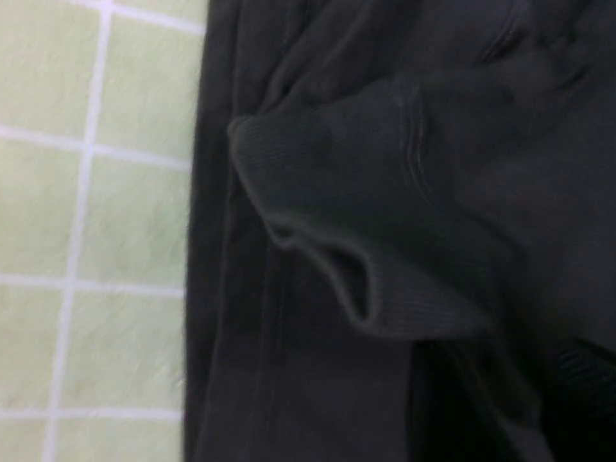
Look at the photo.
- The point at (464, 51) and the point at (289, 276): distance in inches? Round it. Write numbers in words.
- Four inches
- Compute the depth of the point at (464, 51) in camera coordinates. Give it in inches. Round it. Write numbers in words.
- Seven inches
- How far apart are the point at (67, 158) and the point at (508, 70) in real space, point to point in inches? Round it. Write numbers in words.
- Five inches
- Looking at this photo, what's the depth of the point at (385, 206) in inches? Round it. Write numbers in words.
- Seven inches
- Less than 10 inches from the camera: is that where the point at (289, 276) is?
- Yes
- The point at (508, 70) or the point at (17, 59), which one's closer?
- The point at (17, 59)
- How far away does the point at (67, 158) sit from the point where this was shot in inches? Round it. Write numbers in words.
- Six inches
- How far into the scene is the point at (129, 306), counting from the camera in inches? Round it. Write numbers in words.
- Seven inches
